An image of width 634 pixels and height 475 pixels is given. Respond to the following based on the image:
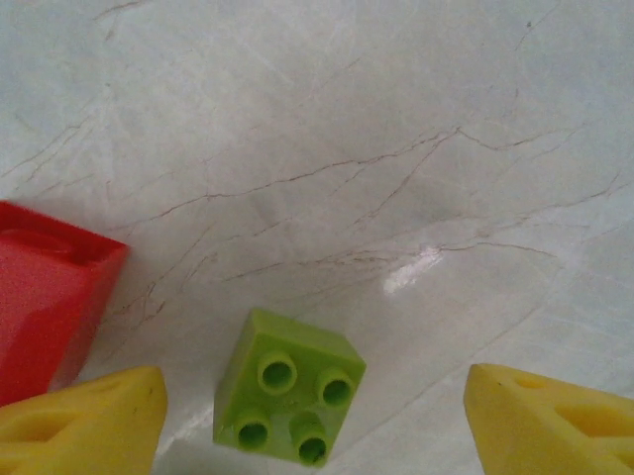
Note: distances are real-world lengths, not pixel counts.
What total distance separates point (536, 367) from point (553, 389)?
0.075 meters

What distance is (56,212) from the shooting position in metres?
0.098

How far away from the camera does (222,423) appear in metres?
0.095

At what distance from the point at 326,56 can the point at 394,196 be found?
4.4 centimetres

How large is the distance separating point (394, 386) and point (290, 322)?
0.043 m

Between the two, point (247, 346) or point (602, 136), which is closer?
point (247, 346)

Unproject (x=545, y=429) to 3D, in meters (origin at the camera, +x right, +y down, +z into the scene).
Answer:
(0.038, 0.031, 0.063)

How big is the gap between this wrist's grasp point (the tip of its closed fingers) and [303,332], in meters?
0.017

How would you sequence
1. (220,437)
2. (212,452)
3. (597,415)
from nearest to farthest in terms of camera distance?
(597,415), (220,437), (212,452)

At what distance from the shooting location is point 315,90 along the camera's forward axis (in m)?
0.108

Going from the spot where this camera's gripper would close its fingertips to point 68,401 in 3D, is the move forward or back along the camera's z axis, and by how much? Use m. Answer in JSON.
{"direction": "back", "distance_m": 0.021}

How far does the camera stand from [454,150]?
120 mm

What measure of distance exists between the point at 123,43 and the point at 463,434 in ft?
0.524

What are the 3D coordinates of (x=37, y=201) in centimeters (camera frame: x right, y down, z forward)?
(-6.9, -0.9, 9.7)

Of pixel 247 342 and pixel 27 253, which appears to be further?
pixel 247 342

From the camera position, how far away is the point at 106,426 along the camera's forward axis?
0.224 feet

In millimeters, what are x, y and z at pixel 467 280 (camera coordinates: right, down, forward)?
(51, 14, 127)

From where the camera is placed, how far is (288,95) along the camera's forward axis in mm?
107

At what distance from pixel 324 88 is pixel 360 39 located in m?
0.017

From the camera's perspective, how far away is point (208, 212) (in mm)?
107

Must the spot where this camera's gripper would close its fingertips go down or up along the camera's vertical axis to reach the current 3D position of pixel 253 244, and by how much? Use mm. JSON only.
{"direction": "up", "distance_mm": 33}

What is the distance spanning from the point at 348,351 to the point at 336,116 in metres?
0.066

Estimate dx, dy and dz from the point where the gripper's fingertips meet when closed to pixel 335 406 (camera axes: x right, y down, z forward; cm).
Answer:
(0.5, 0.6, 0.3)

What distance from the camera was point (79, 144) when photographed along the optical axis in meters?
0.097

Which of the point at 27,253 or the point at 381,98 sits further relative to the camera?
the point at 381,98

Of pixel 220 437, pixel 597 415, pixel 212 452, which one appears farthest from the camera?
pixel 212 452

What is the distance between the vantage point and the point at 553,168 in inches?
5.06
